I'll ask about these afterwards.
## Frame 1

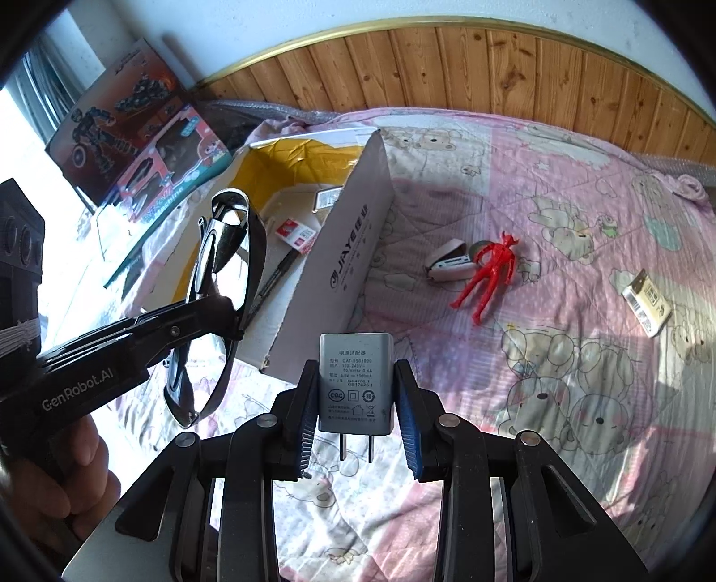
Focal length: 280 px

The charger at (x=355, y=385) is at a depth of eleven centimetres.
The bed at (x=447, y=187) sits thirty-eight centimetres from the camera.
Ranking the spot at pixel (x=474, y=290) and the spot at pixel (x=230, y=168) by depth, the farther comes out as the spot at pixel (x=230, y=168).
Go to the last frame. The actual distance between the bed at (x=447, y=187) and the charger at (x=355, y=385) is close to thirty-six centimetres.
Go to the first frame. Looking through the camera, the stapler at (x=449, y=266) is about thirty centimetres away.
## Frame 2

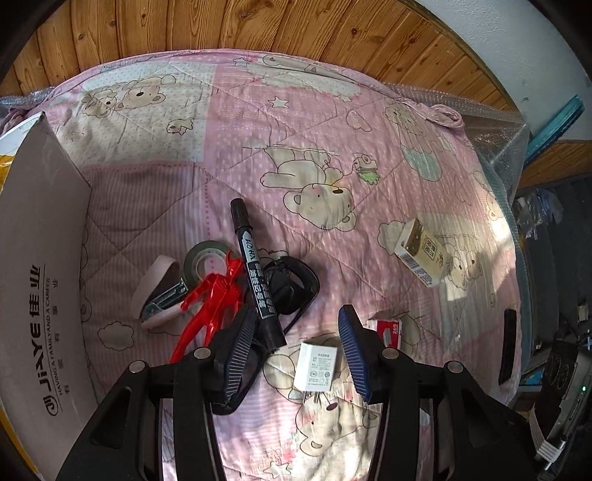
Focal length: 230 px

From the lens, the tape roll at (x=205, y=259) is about nineteen centimetres away.
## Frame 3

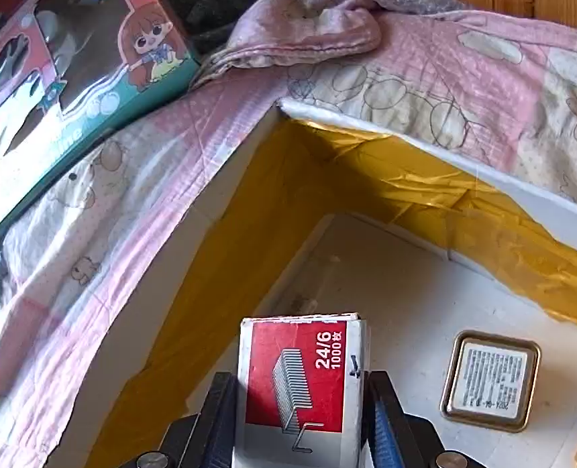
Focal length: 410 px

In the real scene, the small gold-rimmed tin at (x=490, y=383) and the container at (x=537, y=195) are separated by ten centimetres, point to point.
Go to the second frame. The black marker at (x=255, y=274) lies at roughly seventeen centimetres from the camera.
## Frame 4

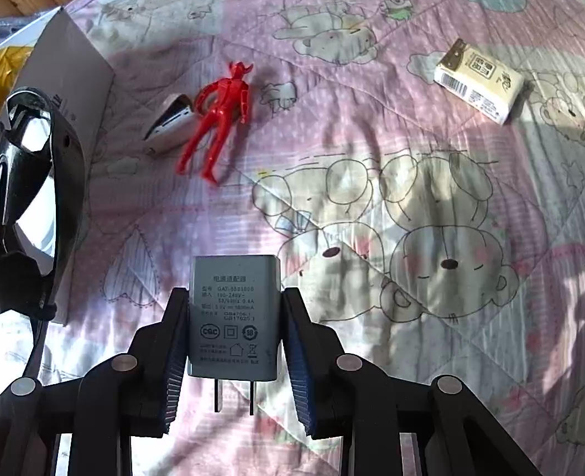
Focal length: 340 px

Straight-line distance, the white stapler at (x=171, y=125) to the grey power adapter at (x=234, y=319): twenty-two centimetres.
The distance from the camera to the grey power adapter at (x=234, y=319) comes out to eleven centimetres.
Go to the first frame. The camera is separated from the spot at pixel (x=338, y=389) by eleven centimetres.
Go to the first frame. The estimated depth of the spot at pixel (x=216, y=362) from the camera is fourteen centimetres.
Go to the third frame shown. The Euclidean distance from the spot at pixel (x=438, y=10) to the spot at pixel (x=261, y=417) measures forty-two centimetres.
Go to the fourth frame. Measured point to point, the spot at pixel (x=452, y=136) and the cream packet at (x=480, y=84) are six centimetres apart.
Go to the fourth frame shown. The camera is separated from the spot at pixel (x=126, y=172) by twenty-nine centimetres.
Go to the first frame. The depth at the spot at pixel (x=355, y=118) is fifty-four centimetres.
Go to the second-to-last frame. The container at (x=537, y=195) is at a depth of fourteen centimetres.
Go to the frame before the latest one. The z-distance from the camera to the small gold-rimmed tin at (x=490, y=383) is eighteen centimetres.
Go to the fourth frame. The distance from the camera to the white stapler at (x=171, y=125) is twenty-seven centimetres.
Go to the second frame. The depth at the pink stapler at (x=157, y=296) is fifteen centimetres.
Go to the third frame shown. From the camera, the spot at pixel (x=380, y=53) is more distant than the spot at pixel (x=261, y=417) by twenty-seven centimetres.
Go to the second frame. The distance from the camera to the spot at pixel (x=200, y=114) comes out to twenty-three centimetres.
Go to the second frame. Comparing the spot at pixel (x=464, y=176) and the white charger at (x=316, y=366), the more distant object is the spot at pixel (x=464, y=176).
